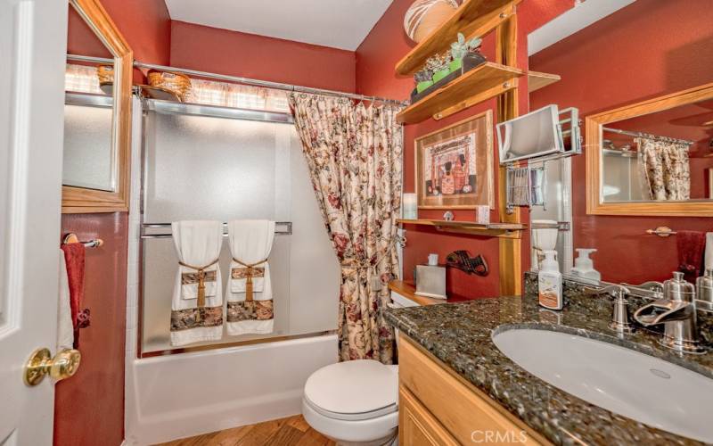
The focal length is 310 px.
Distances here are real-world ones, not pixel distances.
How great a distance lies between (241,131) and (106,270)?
102 centimetres

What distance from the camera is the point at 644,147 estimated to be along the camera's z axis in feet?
2.65

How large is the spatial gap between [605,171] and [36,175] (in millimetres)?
1338

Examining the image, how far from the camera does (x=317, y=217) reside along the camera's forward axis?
79.7 inches

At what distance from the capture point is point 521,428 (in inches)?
20.3

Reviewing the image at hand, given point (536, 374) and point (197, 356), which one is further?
point (197, 356)

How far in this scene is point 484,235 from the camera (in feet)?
4.53

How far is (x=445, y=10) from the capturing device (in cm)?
147

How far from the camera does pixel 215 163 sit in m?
1.83

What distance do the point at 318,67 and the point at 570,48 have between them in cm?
211

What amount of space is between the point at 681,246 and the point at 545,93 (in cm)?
61

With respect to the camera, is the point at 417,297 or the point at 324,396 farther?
the point at 417,297

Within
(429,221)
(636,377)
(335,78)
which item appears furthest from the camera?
(335,78)

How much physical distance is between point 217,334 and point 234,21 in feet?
7.29

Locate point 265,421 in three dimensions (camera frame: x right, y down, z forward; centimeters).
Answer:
(-55, 119, 184)

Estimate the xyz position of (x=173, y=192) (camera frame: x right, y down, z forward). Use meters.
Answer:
(-1.05, -0.18, 1.76)

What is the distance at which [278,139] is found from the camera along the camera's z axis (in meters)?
1.95

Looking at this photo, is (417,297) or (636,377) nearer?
(636,377)

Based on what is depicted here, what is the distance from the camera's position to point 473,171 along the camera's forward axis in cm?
145

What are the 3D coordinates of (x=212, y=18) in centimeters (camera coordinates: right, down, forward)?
(-107, -152, 227)

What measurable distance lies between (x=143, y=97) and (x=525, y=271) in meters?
2.10

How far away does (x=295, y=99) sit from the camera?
1820mm

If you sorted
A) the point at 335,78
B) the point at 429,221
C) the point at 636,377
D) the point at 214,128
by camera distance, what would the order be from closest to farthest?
1. the point at 636,377
2. the point at 429,221
3. the point at 214,128
4. the point at 335,78
